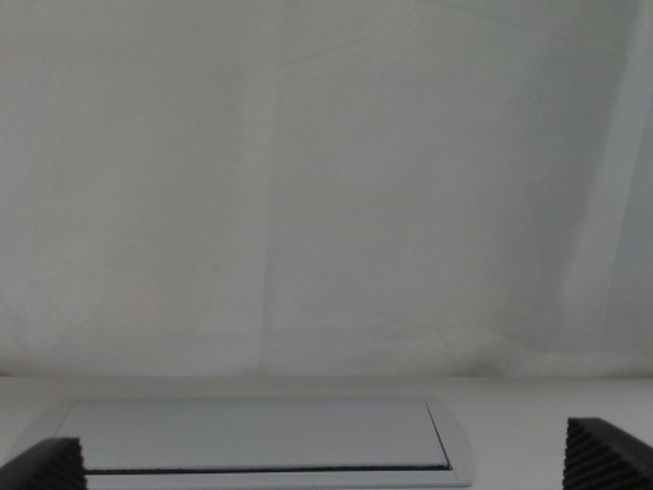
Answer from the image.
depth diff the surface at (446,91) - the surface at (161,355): -8.3 centimetres
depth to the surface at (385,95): 48.9 centimetres
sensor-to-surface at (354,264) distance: 54.7 centimetres
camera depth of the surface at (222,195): 51.5 centimetres
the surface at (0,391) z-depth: 54.6 centimetres
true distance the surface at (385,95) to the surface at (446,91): 5.0 centimetres
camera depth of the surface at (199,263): 54.0 centimetres
